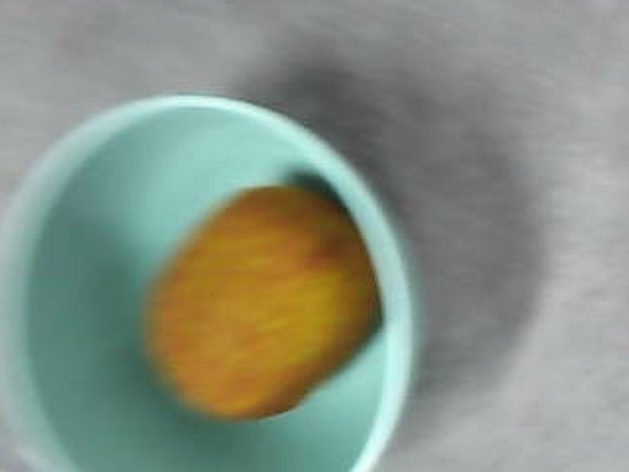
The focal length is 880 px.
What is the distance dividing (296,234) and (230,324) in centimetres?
3.1

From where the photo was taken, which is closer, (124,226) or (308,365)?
(308,365)

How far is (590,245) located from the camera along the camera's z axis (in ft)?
0.80

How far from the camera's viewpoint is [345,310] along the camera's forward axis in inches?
9.38

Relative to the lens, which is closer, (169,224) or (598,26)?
(598,26)

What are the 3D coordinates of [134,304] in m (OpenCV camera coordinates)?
(-0.056, 0.022, 0.286)

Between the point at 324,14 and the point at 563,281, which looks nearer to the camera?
the point at 563,281

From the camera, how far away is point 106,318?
281mm

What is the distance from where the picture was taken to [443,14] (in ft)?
0.86

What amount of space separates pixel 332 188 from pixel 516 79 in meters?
0.06

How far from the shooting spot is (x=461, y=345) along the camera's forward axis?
0.26 m

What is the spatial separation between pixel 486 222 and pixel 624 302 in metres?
0.05

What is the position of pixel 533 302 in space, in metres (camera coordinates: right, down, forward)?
(0.063, 0.019, 0.250)

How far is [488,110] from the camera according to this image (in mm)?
256

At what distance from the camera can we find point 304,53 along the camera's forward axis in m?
0.28

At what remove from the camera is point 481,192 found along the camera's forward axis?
0.26m

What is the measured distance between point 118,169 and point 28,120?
3.18 inches

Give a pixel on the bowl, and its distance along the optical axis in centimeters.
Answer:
(63, 298), 27.2 centimeters
